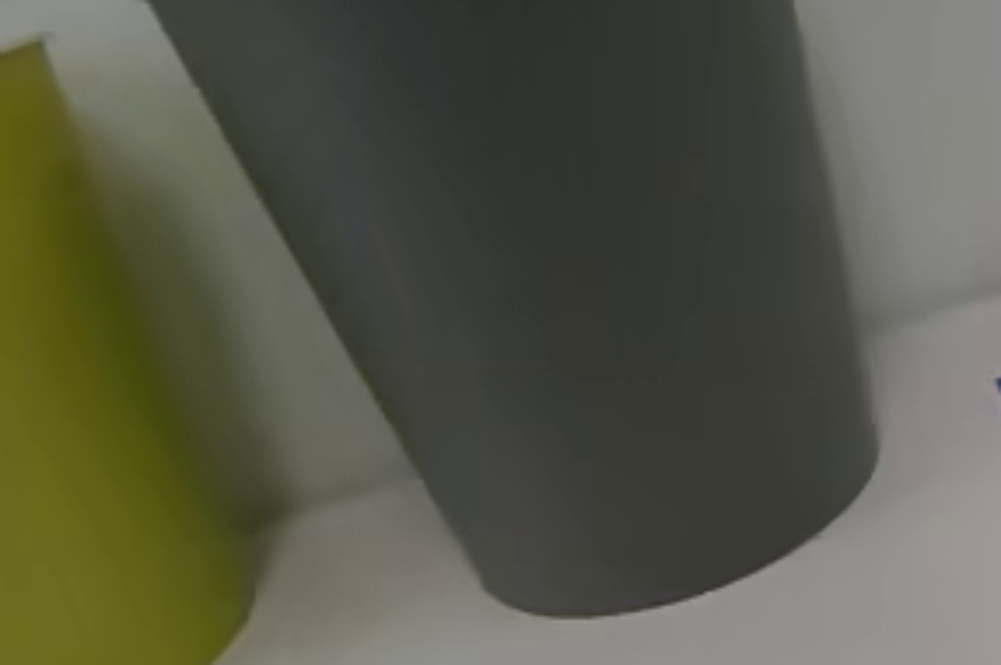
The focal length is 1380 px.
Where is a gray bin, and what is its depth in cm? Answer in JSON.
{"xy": [568, 180], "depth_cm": 38.0}
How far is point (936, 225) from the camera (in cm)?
58.5
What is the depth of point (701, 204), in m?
0.397
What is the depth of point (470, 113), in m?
0.368
